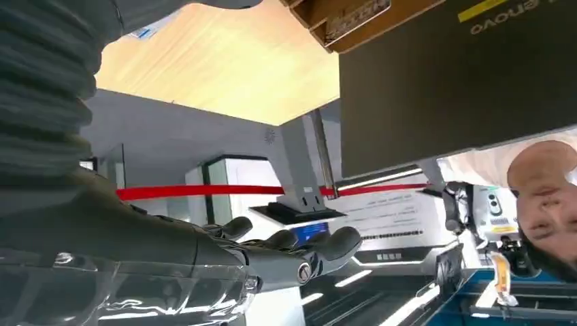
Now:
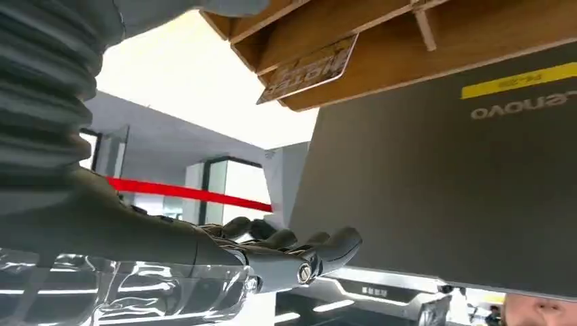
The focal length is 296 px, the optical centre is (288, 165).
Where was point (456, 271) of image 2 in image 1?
[483, 139]
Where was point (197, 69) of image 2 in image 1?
[220, 54]
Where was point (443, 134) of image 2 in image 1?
[451, 51]
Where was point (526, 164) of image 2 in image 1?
[518, 55]
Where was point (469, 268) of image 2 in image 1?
[492, 134]
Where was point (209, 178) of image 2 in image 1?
[209, 179]
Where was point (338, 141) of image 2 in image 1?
[366, 80]
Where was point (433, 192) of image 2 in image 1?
[453, 94]
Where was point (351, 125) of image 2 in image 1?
[373, 65]
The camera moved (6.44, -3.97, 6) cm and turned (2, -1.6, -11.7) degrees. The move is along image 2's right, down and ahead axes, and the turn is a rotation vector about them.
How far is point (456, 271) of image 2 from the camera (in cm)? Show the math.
In image 1: (483, 139)
Lens distortion: small
Corrected for the turn = (483, 139) rotated by (-2, 1.6, 11.7) degrees = (495, 191)
Disparity in y = 191 - 271 = -80 px
Pixels from centre = 191 - 165 = 26 px
Depth = (focal length * move down - pixels from centre * move ahead) / disparity = (296 * (-3.97) - 26 * 6) / (-80) = (-1175.12 - 156) / (-80) = -1331.12 / (-80) = 16.6 cm
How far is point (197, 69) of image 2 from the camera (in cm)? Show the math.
In image 1: (220, 54)
Lens distortion: small
Corrected for the turn = (220, 54) rotated by (-2, 1.6, 11.7) degrees = (252, 56)
Disparity in x = 252 - 197 = 55 px
Pixels from centre = 252 - 288 = -36 px
Depth = (focal length * move right - pixels from centre * move ahead) / disparity = (296 * 6.44 - (-36) * 6) / 55 = (1906.24 - (-216)) / 55 = 2122.24 / 55 = 38.6 cm
